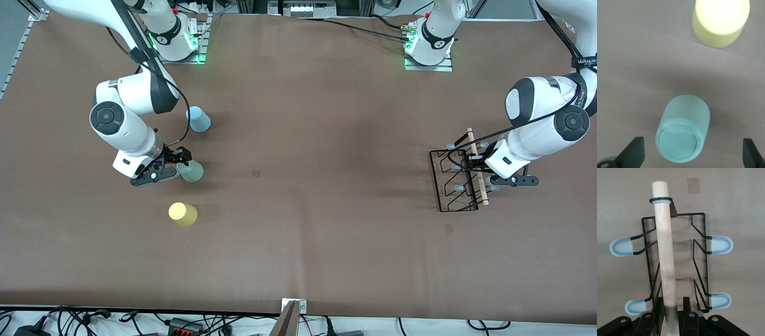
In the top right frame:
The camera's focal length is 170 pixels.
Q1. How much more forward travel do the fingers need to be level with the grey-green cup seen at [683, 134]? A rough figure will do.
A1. 0.03 m forward.

